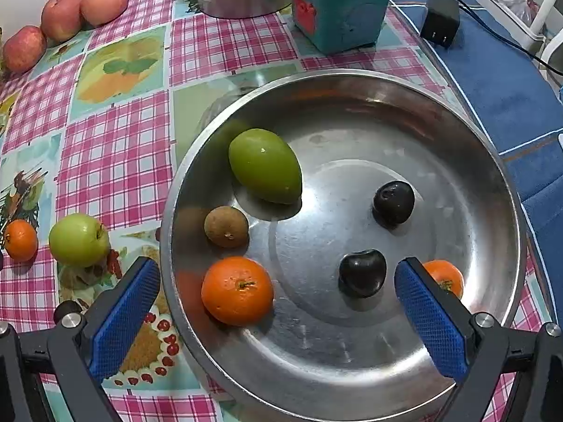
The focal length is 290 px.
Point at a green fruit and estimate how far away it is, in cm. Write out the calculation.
Pixel: (262, 162)
Edges: (237, 136), (299, 198)
Apparent span = √((299 - 237)² + (198 - 136)²) = 88 px
Physical span ≈ 5.5 cm
Depth = focal length · physical span / apparent span = 290 · 5.5 / 88 = 18.1 cm
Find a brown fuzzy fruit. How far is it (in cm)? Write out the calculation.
Pixel: (225, 225)
Edges: (204, 226), (248, 226)
Apparent span = 248 - 204 = 44 px
Physical span ≈ 2.7 cm
Depth = focal length · physical span / apparent span = 290 · 2.7 / 44 = 17.8 cm
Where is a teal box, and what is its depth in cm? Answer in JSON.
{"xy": [340, 1], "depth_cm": 19.4}
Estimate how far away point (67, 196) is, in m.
0.205
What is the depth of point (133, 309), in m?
0.084
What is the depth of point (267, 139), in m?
0.175
